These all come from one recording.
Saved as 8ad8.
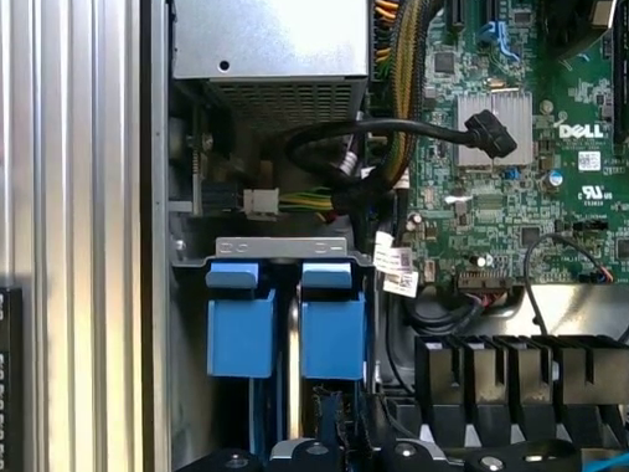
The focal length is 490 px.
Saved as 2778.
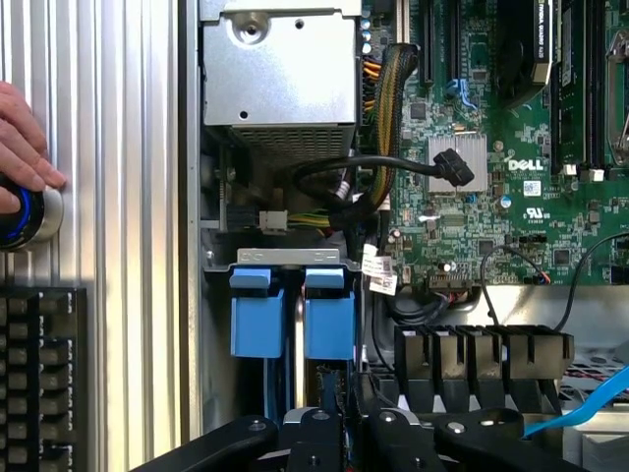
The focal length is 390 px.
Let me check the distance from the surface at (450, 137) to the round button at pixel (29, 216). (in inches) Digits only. 13.2
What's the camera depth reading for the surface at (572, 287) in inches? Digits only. 11.4
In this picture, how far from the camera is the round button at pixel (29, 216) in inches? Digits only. 11.9
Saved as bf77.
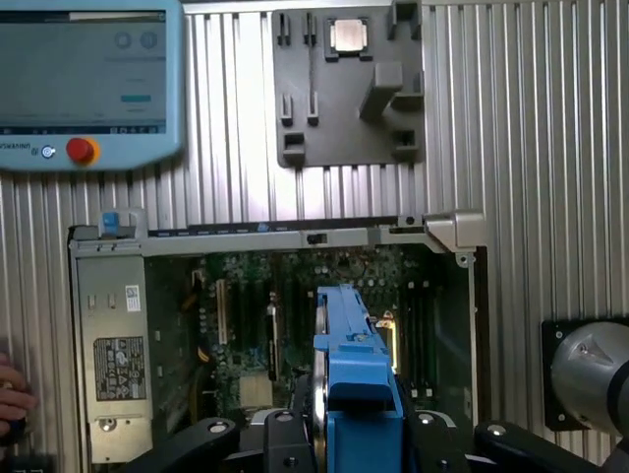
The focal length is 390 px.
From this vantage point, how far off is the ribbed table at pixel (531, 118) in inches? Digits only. 21.6
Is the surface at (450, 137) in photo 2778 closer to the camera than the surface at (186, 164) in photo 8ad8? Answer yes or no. No
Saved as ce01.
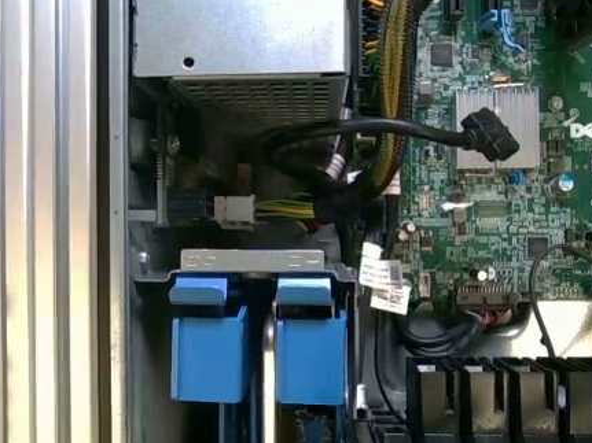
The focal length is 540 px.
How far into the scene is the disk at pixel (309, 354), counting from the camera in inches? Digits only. 6.4
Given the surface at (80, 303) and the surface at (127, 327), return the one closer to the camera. surface at (127, 327)
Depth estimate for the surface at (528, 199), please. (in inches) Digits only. 11.7
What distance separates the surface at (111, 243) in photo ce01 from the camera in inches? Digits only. 6.1
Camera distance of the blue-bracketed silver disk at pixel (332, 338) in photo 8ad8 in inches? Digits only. 6.5
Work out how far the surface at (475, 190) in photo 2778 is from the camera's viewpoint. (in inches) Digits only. 11.5
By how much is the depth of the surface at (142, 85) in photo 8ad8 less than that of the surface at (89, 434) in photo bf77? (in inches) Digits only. 2.4
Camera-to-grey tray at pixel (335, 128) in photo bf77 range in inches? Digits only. 21.3
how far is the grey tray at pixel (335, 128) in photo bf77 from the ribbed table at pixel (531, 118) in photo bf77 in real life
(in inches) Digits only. 11.1
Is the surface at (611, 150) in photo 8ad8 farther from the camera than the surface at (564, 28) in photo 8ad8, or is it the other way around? surface at (611, 150) in photo 8ad8
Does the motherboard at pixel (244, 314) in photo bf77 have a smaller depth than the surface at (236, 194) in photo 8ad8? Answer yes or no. No
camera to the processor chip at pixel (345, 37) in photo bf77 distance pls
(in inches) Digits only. 20.5
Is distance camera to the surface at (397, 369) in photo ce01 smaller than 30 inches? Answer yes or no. Yes
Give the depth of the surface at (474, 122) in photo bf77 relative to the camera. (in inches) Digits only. 21.5
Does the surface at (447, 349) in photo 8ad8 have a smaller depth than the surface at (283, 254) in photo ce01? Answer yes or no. No
